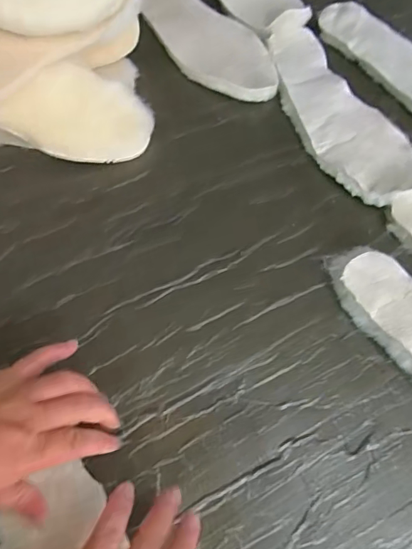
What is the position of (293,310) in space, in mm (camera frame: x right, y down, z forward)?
(83, 35, 459)

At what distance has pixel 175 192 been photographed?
0.502 metres

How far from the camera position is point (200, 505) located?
0.381 meters

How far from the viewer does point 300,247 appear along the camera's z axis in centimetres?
48.8

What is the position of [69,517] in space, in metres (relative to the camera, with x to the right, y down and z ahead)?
(-0.101, 0.181, 0.353)

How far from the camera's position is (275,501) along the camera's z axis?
1.271ft

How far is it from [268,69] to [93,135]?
223 millimetres

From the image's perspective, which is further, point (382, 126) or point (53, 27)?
point (382, 126)

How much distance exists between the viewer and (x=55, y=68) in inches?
18.43

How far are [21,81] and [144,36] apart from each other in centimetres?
18.9

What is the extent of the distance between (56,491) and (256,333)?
21.3 cm

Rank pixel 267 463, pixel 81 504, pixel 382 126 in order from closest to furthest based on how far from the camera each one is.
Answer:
pixel 81 504 < pixel 267 463 < pixel 382 126

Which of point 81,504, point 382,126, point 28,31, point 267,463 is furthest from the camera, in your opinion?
point 382,126

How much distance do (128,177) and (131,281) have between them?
0.122 metres

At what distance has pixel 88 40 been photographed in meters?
0.481

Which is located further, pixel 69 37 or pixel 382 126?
pixel 382 126

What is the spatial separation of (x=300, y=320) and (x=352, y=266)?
74 mm

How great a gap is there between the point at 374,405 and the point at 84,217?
32.9 cm

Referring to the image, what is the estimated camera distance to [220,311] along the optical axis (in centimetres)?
45.2

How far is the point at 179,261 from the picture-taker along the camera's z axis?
470 mm

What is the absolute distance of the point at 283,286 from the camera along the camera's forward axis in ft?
1.538

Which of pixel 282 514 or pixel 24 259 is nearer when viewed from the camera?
pixel 282 514

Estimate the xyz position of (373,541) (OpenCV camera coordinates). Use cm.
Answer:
(13.3, 21.2, 38.0)
